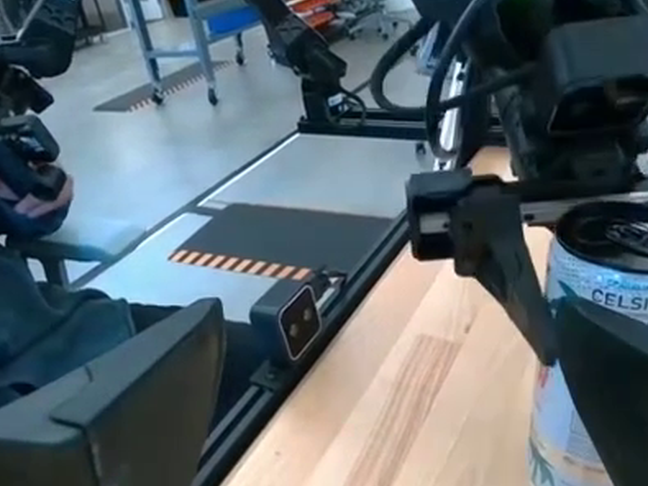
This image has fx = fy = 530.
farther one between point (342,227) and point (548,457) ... point (342,227)
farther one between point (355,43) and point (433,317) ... point (355,43)
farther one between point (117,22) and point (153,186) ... point (117,22)
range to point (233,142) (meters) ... 3.29
